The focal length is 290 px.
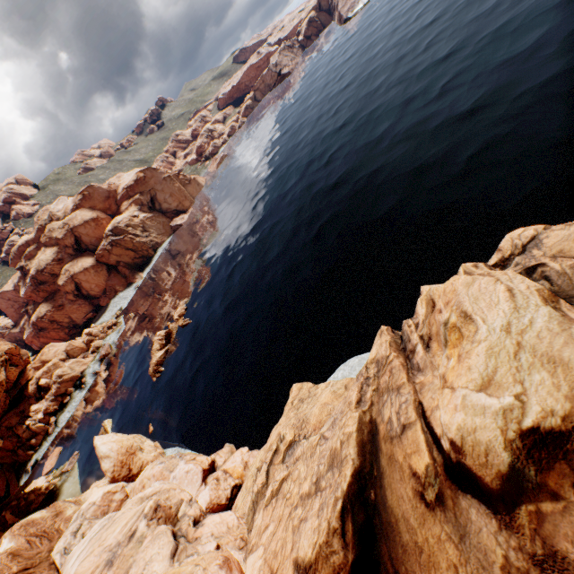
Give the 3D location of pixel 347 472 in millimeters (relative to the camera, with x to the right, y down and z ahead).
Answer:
(2128, 6509, 10086)

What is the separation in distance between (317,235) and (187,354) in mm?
29317

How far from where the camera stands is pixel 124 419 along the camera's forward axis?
50.5 m

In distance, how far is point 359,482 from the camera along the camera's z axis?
1004cm

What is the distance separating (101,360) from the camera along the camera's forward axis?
75.3 meters

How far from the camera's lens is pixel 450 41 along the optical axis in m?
49.7

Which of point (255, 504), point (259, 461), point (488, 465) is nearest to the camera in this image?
point (488, 465)

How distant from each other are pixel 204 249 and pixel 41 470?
194 feet

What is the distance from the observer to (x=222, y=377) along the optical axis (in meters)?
39.2

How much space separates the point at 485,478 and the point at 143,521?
18.0 m

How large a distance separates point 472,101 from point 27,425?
107394 millimetres

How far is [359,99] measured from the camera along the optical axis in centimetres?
6153

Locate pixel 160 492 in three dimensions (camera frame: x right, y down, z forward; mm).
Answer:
(-8588, 13929, 19422)

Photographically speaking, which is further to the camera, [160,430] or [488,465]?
[160,430]

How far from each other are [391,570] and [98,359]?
86.7 m

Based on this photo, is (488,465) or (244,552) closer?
(488,465)

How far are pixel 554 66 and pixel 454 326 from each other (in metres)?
41.6

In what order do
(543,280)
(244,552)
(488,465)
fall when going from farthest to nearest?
(244,552), (543,280), (488,465)

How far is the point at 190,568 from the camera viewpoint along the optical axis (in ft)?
26.7

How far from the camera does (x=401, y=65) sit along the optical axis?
188 feet

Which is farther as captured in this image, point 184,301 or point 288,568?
point 184,301

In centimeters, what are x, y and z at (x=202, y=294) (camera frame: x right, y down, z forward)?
(-1719, 155, 5822)

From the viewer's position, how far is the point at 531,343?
23.4ft
